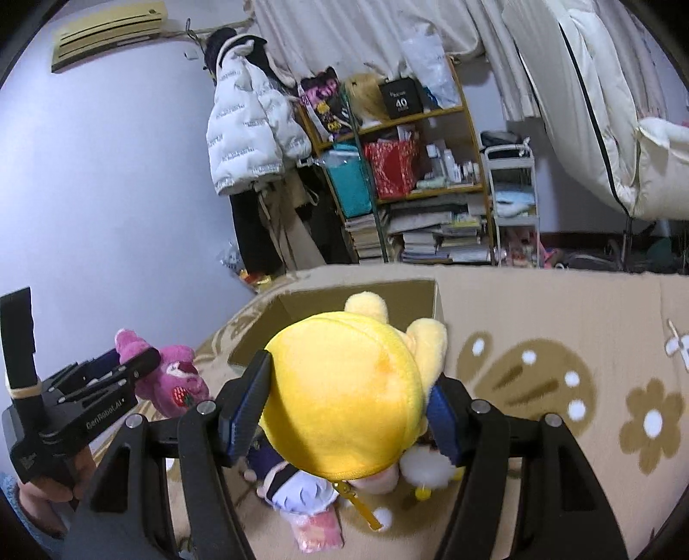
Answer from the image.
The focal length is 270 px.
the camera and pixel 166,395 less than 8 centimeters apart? No
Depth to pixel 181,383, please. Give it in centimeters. 18.3 centimeters
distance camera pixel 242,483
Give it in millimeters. 261 millimeters
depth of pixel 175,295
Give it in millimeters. 1160 millimeters
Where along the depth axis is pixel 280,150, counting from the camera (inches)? 38.2 inches
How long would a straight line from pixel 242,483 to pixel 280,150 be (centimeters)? 109.0 centimeters
